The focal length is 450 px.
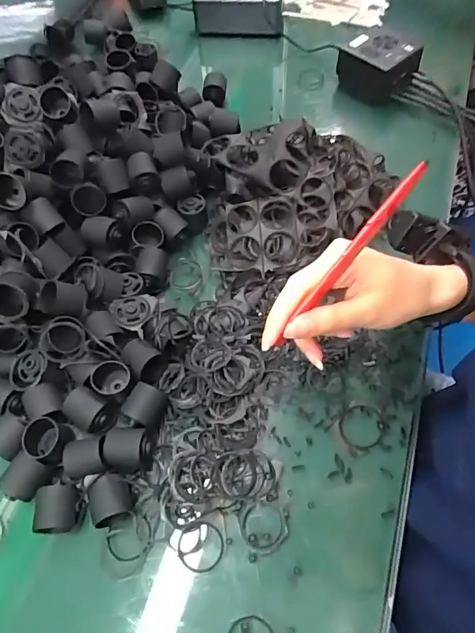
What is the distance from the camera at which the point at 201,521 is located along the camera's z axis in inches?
13.47

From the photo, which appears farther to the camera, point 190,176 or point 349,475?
point 190,176

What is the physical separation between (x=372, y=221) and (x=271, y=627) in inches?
11.02

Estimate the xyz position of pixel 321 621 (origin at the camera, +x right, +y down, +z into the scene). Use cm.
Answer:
(5.8, 21.2, 31.2)

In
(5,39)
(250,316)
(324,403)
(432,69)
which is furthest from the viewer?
(5,39)

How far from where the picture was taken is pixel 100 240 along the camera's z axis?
441 mm

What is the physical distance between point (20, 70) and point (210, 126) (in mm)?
211

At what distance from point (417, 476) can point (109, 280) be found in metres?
0.310

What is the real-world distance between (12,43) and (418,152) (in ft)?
2.045

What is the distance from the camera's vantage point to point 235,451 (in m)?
0.365

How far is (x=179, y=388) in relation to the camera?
0.392 meters

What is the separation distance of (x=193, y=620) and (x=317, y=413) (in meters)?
0.177

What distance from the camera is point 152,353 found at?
38.4 centimetres

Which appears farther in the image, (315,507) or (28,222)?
(28,222)

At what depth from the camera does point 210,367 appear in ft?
1.282

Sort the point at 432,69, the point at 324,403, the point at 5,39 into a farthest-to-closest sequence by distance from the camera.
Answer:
the point at 5,39 → the point at 432,69 → the point at 324,403

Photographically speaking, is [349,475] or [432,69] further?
[432,69]

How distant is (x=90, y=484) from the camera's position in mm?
330

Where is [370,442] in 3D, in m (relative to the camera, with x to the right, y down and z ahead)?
(0.108, 0.103, 0.366)

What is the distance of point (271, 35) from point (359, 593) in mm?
688

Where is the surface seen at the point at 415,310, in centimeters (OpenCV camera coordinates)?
(12.0, -0.4, 30.4)

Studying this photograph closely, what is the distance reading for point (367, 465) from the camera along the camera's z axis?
35.9cm

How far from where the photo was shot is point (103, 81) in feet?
1.698
